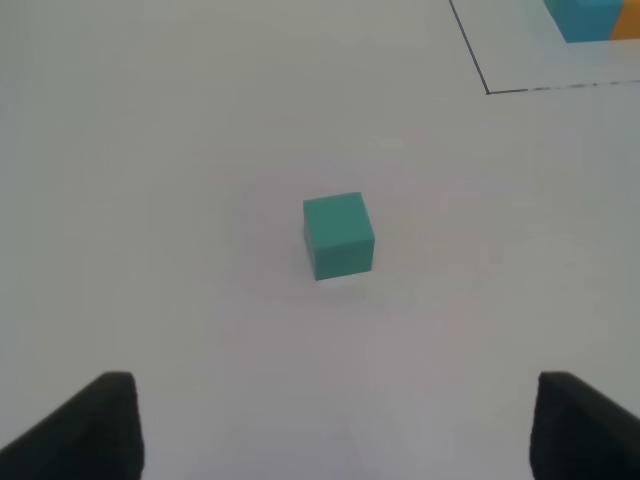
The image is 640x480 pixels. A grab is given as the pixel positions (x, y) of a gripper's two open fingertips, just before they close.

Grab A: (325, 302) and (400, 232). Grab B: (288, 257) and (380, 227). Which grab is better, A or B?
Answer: B

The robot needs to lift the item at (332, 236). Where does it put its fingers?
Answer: [[291, 253], [379, 238]]

